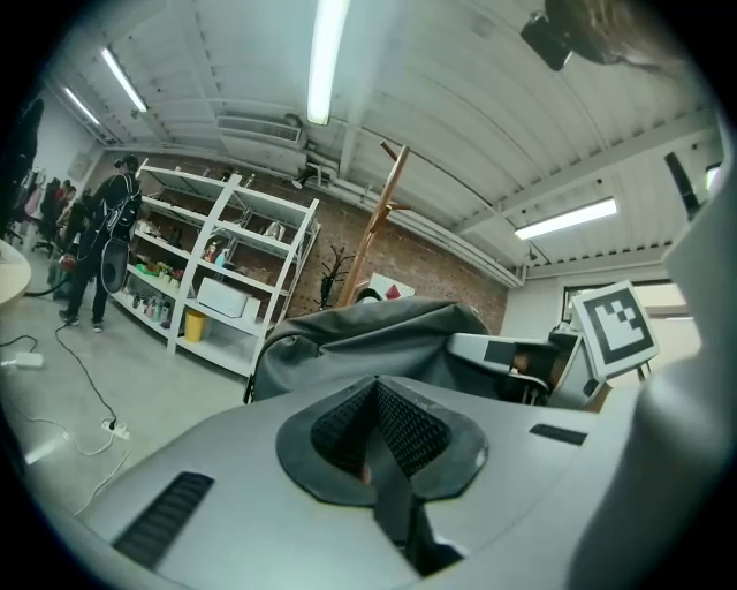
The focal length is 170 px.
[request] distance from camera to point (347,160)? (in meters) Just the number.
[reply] 1.73
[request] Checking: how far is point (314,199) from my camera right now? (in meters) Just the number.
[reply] 1.54
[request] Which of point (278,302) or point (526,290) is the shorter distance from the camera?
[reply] point (278,302)
